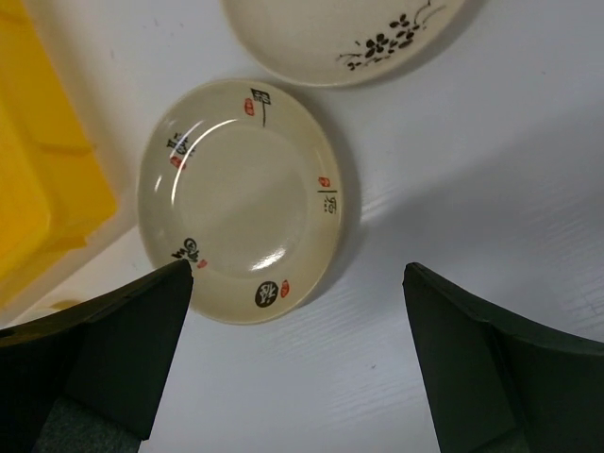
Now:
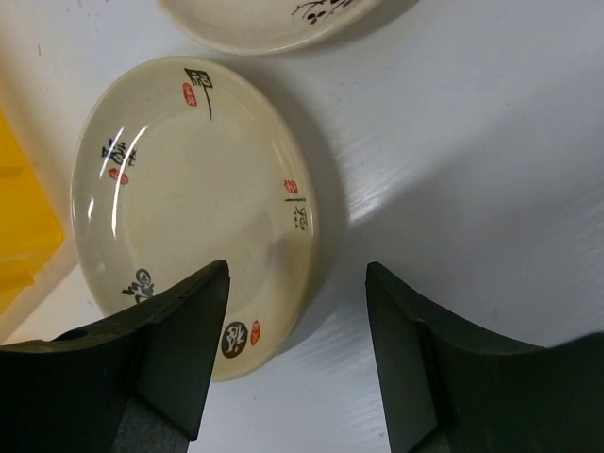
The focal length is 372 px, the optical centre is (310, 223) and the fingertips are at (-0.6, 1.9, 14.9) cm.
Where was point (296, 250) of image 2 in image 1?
[323, 229]
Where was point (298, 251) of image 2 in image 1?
[325, 229]
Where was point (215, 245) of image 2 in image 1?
[256, 223]
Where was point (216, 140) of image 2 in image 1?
[266, 142]
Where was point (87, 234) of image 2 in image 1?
[151, 206]
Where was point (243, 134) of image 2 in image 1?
[289, 140]
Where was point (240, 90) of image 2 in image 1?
[293, 108]
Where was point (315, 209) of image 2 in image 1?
[342, 199]
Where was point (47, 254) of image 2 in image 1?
[96, 223]
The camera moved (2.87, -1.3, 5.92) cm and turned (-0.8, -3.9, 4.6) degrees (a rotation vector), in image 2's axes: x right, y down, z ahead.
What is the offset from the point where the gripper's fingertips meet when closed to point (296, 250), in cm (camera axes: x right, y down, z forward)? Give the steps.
Same point in image 1: (323, 229)
Lens distortion: small
Corrected for the turn = (323, 229) rotated by (0.8, 3.9, -4.6) degrees = (349, 222)
Shift in x = 349 - 296 = 53 px
Pixels from centre = 349 - 310 = 39 px
Depth = (focal length · move right - pixels from centre · move ahead) / shift = (372 · 2.87 - 39 · 5.92) / 53 = (1067.64 - 230.88) / 53 = 836.76 / 53 = 15.8 cm
Right of the camera = (x - centre x) · depth / focal length = (296 - 310) · 15.8 / 372 = -0.6 cm
Down from the camera = (y - centre y) · depth / focal length = (250 - 223) · 15.8 / 372 = 1.1 cm
Offset = (right, down, depth) - fingertips = (-0.6, 1.1, 15.8) - (-0.6, 1.9, 14.9) = (0.0, -0.8, 0.9) cm
Between the fingers? maybe
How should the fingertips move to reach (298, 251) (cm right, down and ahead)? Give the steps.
Same point in image 1: (325, 229)
Lens distortion: small
Corrected for the turn = (325, 229) rotated by (0.8, 3.9, -4.6) degrees = (351, 222)
Shift in x = 351 - 298 = 53 px
Pixels from centre = 351 - 310 = 41 px
Depth = (focal length · move right - pixels from centre · move ahead) / shift = (372 · 2.87 - 41 · 5.92) / 53 = (1067.64 - 242.72) / 53 = 824.92 / 53 = 15.6 cm
Right of the camera = (x - centre x) · depth / focal length = (298 - 310) · 15.6 / 372 = -0.5 cm
Down from the camera = (y - centre y) · depth / focal length = (251 - 223) · 15.6 / 372 = 1.2 cm
Offset = (right, down, depth) - fingertips = (-0.5, 1.2, 15.6) - (-0.6, 1.9, 14.9) = (0.1, -0.7, 0.7) cm
Between the fingers? maybe
